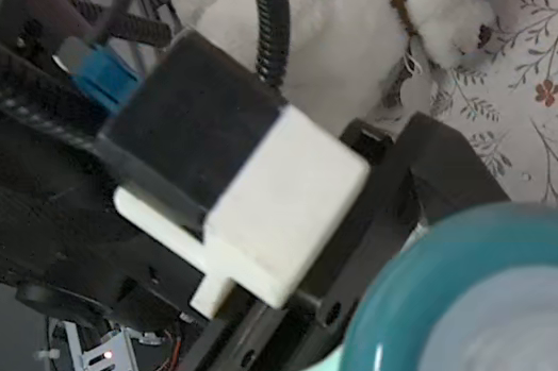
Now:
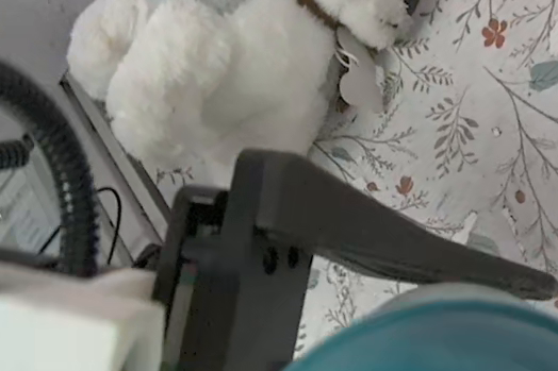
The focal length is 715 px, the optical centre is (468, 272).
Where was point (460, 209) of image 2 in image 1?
hidden
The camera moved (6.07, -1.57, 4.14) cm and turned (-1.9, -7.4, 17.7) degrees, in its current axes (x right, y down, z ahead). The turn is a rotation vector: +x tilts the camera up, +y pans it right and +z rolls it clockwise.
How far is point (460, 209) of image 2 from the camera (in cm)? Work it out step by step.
Same point in image 1: hidden, so can't triangulate
Estimated depth ~ 43.2 cm
